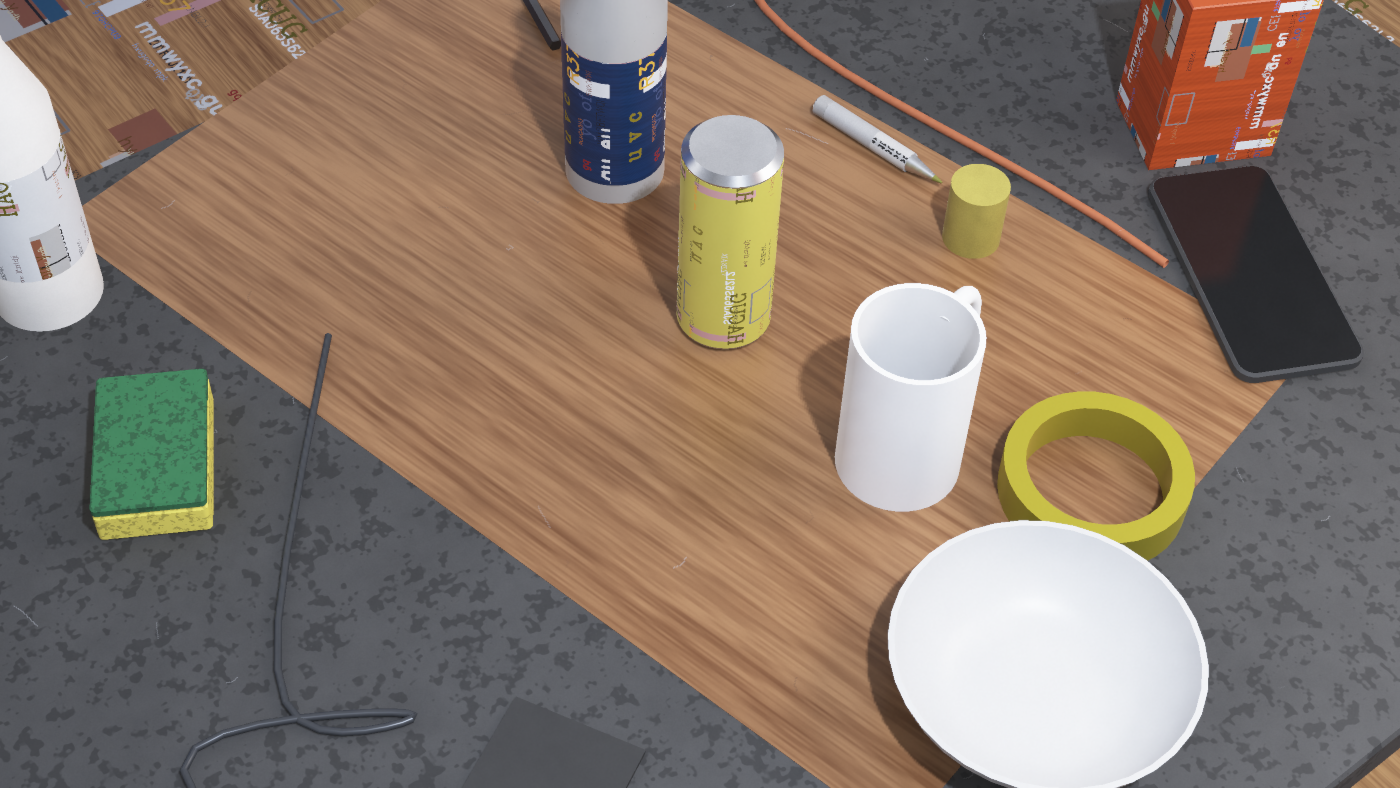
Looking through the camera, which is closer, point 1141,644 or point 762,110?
point 1141,644

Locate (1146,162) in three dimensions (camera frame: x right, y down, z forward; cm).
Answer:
(27.0, -14.0, 123.3)

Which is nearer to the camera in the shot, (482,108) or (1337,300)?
(1337,300)

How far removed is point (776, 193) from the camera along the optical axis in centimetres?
105.2

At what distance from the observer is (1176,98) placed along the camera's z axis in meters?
1.19

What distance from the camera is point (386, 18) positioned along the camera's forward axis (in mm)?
1300

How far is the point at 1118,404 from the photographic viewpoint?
108.4 centimetres

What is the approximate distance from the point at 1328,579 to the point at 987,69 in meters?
0.41

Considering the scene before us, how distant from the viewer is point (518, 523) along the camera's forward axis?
105.4cm

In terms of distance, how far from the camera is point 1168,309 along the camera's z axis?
3.808 ft

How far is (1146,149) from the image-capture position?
123.0 centimetres

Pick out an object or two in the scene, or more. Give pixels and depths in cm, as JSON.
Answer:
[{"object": "phone", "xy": [1254, 275], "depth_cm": 116.8}, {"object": "can", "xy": [728, 230], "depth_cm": 105.4}]

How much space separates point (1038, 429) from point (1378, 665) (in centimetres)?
20.6

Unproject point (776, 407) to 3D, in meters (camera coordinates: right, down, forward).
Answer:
(0.042, 0.007, 1.107)

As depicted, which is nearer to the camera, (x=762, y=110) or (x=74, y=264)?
(x=74, y=264)

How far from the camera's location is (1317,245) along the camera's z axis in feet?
3.93

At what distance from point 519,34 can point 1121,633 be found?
55.4 centimetres

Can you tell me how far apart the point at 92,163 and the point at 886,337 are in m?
1.63
